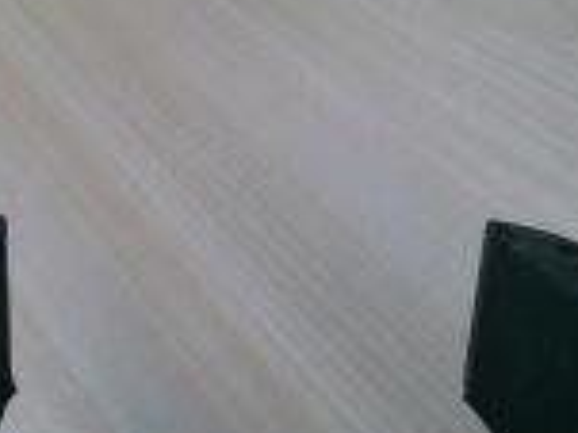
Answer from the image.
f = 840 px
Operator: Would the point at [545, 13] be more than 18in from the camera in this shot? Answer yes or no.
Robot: no
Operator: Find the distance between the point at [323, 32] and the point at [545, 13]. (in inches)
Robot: About 2in, straight-line.
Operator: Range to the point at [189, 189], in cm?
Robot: Maybe 17cm.
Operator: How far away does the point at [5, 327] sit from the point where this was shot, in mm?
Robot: About 97mm from the camera.
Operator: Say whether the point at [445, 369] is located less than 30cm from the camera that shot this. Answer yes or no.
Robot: yes
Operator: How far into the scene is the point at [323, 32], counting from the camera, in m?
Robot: Depth: 0.19m.
